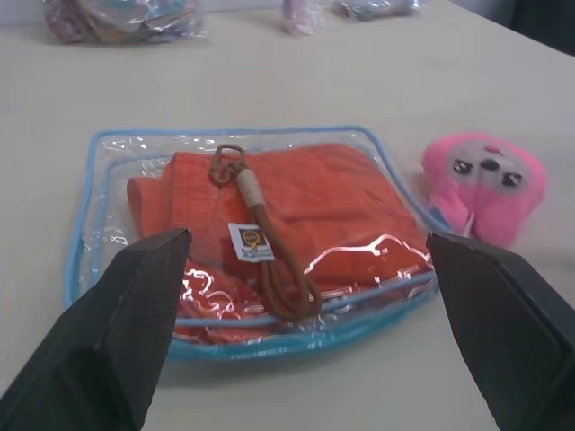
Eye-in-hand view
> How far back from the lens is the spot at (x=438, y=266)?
About 9.5 centimetres from the camera.
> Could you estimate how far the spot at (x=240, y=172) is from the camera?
The camera is 24.1 centimetres from the spot at (x=240, y=172).
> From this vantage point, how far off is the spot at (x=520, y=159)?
26.4 centimetres, roughly.
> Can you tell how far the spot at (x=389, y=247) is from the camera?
Around 21.3 centimetres.
